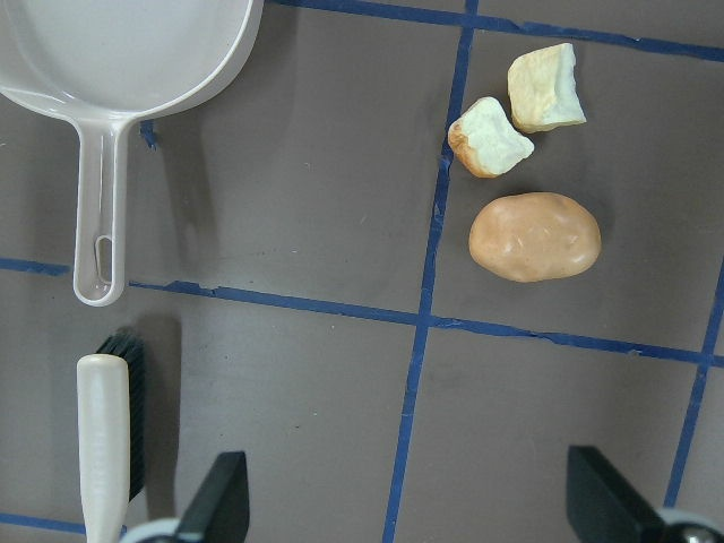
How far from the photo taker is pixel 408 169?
42.2 cm

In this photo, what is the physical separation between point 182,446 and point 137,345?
0.099 meters

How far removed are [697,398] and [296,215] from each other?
1.209ft

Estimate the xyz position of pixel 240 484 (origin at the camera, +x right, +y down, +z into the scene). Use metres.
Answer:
(-0.033, 0.056, 0.139)

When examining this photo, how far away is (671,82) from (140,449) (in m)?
0.530

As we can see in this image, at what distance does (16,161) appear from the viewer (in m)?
0.433

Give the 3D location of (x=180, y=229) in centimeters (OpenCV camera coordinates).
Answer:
(-15.2, -3.5, 43.6)

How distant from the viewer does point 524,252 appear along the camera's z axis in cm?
37.4

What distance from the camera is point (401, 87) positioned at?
0.413 m

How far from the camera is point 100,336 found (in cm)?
45.3

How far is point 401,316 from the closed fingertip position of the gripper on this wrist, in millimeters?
281

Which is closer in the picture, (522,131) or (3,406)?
(522,131)

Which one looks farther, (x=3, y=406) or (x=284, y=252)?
(x=3, y=406)

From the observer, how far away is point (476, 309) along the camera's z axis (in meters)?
0.436

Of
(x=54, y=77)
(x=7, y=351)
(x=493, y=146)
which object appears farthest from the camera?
(x=7, y=351)

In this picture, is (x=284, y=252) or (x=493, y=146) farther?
(x=284, y=252)

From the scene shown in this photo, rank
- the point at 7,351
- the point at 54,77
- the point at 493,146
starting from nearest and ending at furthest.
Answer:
the point at 493,146, the point at 54,77, the point at 7,351

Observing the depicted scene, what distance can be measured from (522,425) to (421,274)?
0.158 metres

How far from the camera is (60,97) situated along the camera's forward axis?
41.1 cm

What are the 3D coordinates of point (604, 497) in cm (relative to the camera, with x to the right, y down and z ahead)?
(5.6, 5.2, 12.2)

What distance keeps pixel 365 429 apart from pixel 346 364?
0.060 m

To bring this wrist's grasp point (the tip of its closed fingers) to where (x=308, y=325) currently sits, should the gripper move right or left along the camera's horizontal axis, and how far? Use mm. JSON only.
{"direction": "left", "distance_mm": 59}

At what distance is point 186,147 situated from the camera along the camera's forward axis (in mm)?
426

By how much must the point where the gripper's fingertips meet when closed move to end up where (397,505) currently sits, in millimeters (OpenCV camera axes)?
(18, 149, 305)

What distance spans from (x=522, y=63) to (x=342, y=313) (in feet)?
0.777

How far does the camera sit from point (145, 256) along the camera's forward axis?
0.441 m

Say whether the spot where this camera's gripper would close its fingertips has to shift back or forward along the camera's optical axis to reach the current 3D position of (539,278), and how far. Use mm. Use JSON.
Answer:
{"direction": "forward", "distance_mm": 225}
